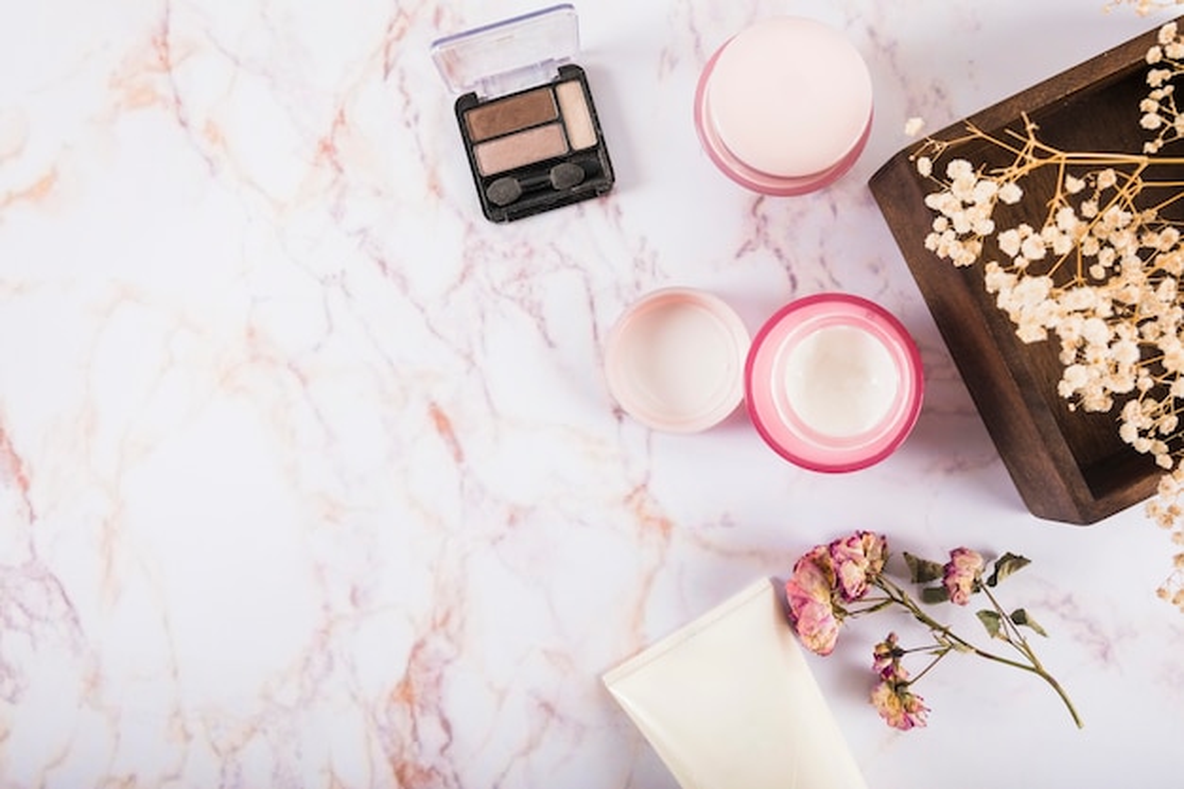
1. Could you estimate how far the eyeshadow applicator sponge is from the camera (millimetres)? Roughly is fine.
about 598 mm
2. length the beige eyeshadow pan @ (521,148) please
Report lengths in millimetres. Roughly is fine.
about 33 mm
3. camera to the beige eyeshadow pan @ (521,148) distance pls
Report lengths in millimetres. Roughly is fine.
about 598 mm
